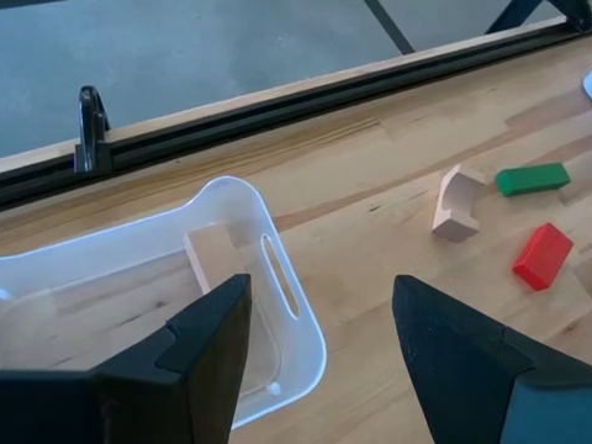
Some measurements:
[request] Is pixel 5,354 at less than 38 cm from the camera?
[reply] Yes.
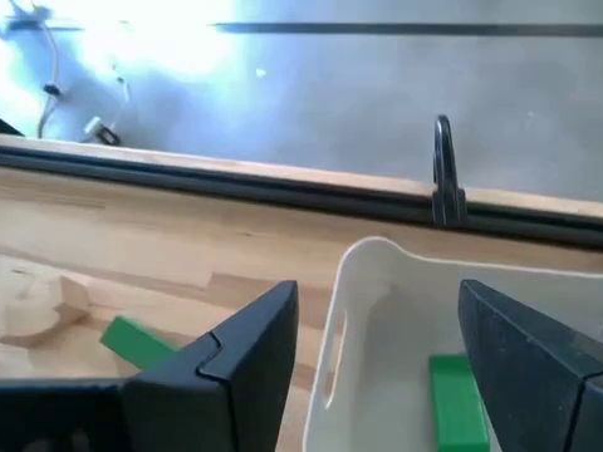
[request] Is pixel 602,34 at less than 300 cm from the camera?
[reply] Yes.
